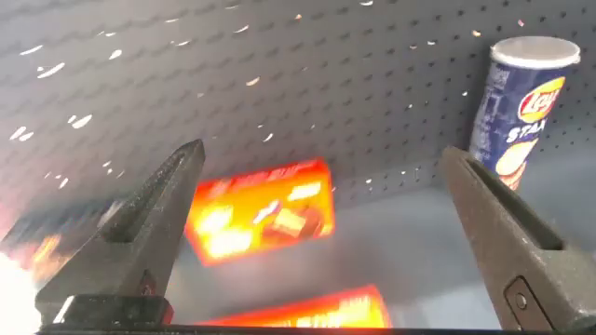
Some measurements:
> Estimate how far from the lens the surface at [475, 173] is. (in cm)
9.6cm, roughly.
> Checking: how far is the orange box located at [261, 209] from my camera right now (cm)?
Somewhere near 37.0cm.
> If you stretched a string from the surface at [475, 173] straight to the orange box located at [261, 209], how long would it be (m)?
I'd say 0.295m.
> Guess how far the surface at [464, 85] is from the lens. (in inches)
About 14.7in.
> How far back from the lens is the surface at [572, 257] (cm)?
6.9cm.
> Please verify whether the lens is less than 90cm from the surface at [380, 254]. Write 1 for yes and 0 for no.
1
